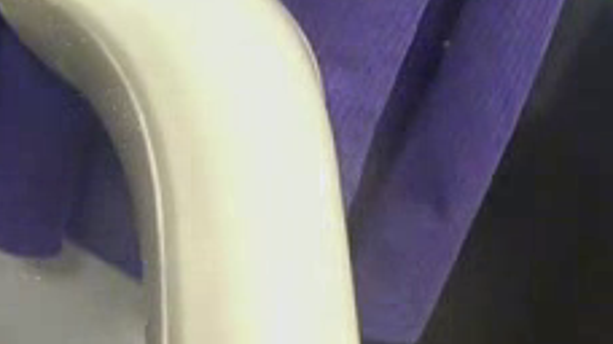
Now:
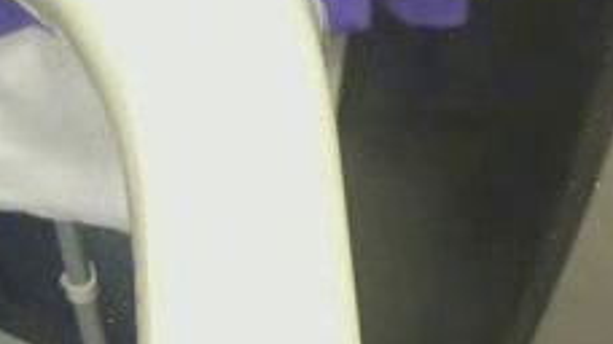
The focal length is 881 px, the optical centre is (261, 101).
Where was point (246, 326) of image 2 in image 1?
moved
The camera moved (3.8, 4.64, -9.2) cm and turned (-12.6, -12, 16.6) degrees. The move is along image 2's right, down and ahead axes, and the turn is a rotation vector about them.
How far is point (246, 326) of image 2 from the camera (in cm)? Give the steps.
Same point in image 1: it moved, so can't triangulate
Depth by eye ≈ 11.5 cm
